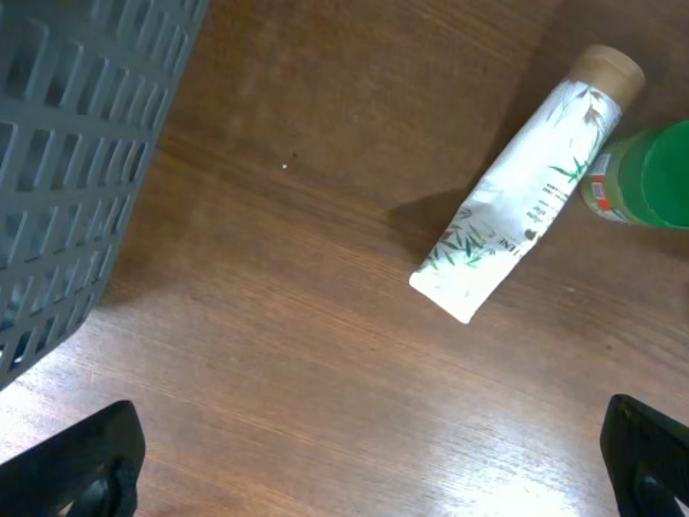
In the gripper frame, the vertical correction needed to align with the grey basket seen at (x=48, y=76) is 6 cm up.
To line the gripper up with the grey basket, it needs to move 13 cm to the left.
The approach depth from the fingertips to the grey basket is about 12 cm.
